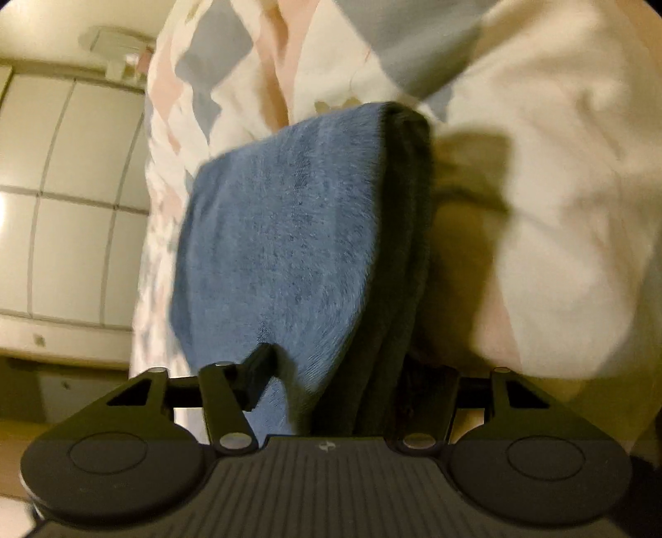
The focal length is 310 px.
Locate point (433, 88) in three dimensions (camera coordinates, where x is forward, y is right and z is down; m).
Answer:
(0.108, 0.043, -0.083)

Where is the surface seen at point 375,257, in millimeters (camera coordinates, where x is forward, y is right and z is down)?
(86, 12, -7)

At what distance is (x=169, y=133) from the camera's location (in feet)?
1.11

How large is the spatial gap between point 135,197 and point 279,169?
2.01m

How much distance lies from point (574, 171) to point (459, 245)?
5.3 cm

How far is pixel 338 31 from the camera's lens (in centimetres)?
12.5

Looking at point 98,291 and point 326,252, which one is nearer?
point 326,252

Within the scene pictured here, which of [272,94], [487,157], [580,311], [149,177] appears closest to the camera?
[580,311]

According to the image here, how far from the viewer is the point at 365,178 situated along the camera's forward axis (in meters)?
0.08

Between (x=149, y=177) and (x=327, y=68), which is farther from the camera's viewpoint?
(x=149, y=177)

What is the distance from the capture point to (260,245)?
128 mm

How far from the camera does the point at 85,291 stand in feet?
5.17

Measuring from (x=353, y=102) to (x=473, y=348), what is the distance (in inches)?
4.97

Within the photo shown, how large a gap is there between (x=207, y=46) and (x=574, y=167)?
32.8 centimetres

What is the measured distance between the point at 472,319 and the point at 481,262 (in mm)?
21

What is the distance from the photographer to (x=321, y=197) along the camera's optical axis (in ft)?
0.32

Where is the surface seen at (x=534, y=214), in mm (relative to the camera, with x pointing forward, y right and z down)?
(85, 67, -23)

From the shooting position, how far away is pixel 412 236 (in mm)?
90

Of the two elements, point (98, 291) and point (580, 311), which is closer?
point (580, 311)

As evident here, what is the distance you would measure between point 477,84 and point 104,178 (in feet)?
6.91

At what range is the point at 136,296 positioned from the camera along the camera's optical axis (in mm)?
1799

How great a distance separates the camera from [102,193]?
4.917 ft

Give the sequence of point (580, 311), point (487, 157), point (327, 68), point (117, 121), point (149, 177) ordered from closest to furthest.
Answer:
point (580, 311), point (487, 157), point (327, 68), point (149, 177), point (117, 121)
